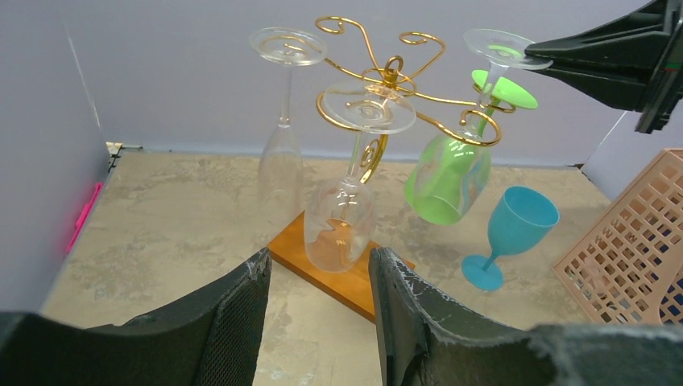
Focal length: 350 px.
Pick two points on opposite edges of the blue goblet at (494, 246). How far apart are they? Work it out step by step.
True span ≈ 18.4 cm
Edge pixels: (467, 278), (541, 195)
Apparent span = √((541 - 467)² + (278 - 195)²) = 111 px
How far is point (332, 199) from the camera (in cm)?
30.6
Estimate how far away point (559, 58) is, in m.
0.244
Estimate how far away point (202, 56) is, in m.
0.608
